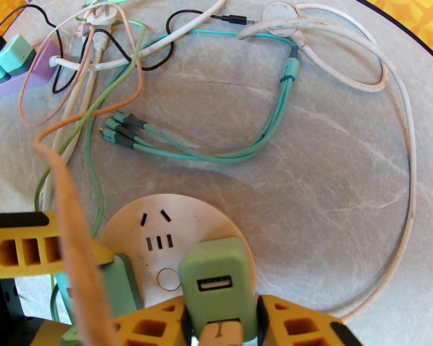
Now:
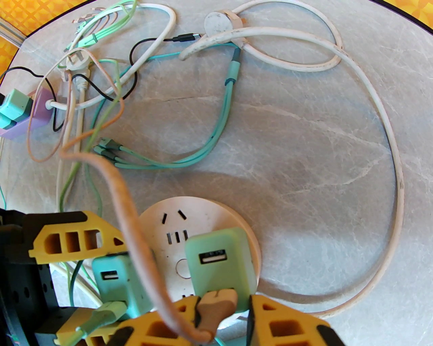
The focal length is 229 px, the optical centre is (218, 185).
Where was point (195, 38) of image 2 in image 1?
[246, 22]
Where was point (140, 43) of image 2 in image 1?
[179, 13]
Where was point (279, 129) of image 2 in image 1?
[331, 141]
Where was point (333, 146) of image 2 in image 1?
[374, 168]
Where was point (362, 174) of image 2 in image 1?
[394, 200]
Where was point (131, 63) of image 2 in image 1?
[167, 32]
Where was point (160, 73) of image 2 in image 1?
[203, 49]
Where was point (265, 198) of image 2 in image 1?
[310, 212]
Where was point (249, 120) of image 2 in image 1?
[302, 125]
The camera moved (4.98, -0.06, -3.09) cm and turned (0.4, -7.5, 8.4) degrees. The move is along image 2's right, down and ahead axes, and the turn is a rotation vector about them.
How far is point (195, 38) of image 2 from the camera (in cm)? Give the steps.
In image 1: (246, 22)
Lens distortion: too large to triangulate
Depth by eye ≈ 19.7 cm
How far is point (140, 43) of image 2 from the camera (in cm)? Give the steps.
In image 1: (179, 13)
Lens distortion: too large to triangulate
Depth by eye ≈ 21.1 cm
